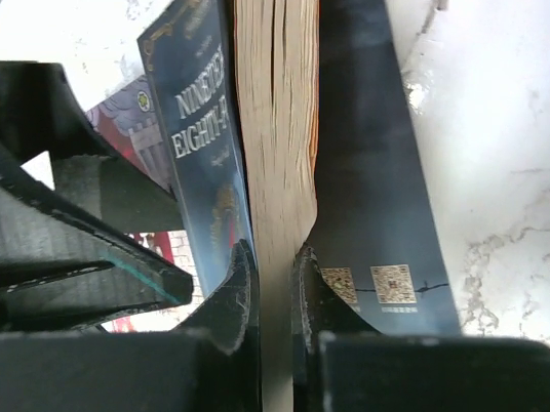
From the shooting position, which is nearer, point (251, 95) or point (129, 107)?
point (251, 95)

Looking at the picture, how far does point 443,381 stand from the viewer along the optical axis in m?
0.03

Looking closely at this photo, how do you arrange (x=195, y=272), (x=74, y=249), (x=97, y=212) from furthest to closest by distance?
(x=195, y=272), (x=97, y=212), (x=74, y=249)

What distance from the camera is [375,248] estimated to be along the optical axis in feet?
0.63

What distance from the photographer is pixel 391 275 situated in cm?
18.9

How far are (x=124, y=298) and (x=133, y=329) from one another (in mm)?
184

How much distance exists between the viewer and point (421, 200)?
0.570 feet

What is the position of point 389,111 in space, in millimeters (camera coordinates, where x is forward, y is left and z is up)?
(174, -50, 42)

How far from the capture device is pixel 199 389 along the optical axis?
0.04 metres

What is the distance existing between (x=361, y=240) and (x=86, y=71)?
245 millimetres

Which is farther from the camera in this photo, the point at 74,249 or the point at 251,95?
the point at 74,249

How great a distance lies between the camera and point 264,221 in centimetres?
12.8

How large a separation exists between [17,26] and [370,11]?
331 mm

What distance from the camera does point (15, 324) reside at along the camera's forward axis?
0.15m

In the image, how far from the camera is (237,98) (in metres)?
0.13

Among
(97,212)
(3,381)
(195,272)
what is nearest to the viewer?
(3,381)

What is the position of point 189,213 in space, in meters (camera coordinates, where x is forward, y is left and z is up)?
(0.226, 0.048, -0.004)

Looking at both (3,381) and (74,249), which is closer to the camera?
(3,381)

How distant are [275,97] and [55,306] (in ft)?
0.38

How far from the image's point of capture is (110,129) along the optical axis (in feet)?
0.94

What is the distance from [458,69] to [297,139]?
0.07 meters

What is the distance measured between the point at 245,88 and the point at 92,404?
0.350ft

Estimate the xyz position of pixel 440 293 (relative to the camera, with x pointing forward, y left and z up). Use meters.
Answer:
(0.177, -0.074, -0.039)
